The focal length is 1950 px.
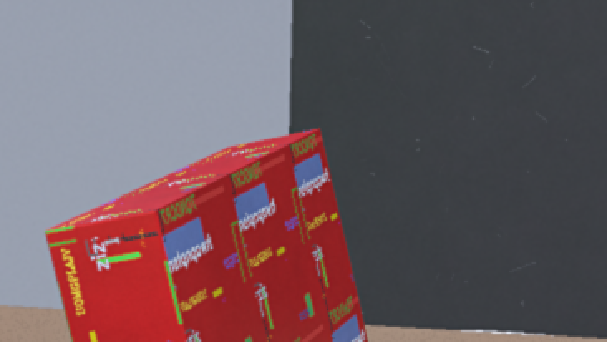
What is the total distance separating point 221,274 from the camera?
65.9 cm

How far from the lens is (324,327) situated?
74.4cm

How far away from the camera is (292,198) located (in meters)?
0.737

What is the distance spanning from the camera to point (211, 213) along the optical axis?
26.00 inches

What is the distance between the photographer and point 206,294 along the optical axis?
2.113 feet

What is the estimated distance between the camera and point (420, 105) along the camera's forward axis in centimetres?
125.3

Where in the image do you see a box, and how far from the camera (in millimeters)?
(214, 279), 653 millimeters

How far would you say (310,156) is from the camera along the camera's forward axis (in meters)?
0.765

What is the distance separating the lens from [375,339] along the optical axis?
2.755 ft
